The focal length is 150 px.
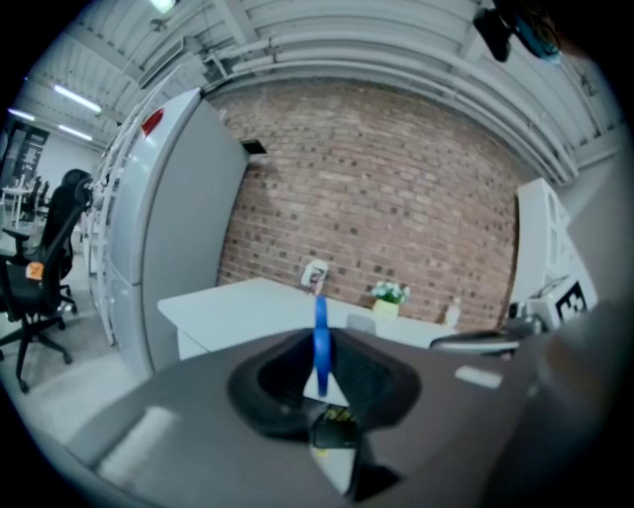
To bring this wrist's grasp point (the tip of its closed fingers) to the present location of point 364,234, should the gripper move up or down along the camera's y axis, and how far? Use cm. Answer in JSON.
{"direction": "up", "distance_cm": 16.2}

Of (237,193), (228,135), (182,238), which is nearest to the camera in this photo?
(182,238)

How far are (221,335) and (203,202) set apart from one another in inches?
26.16

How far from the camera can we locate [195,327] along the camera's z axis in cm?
27.2

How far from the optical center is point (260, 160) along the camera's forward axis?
89.9 cm

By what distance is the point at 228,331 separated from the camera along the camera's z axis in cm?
30.9

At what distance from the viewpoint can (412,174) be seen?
0.76 metres

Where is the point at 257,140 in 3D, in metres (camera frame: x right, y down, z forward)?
(-0.348, -0.653, 0.699)

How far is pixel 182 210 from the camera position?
0.52m

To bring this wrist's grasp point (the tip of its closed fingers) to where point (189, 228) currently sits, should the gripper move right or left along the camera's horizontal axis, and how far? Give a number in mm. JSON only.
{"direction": "left", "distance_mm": 626}

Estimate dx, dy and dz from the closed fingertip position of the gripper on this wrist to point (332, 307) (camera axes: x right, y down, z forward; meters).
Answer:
(0.060, 0.197, 0.573)

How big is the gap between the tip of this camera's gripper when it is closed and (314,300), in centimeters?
63.0

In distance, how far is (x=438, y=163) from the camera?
28.97 inches

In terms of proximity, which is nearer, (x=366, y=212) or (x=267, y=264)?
(x=366, y=212)

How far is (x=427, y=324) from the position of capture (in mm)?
671

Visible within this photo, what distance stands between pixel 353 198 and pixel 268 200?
51.2 cm

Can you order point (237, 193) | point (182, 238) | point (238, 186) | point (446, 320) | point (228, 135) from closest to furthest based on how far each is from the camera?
point (182, 238)
point (228, 135)
point (446, 320)
point (238, 186)
point (237, 193)

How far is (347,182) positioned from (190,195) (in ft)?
2.69

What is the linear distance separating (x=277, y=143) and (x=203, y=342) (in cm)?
115.7

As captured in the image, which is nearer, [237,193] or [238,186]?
[238,186]

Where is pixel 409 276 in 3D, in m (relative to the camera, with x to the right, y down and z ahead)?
(0.517, 0.124, 0.762)

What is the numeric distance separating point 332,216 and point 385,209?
308 millimetres

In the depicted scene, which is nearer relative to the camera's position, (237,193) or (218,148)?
(218,148)

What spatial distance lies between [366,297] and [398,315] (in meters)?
0.23

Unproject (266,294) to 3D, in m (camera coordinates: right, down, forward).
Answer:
(-0.226, 0.177, 0.633)

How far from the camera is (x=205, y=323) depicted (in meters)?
0.30

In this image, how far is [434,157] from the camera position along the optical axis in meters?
0.74
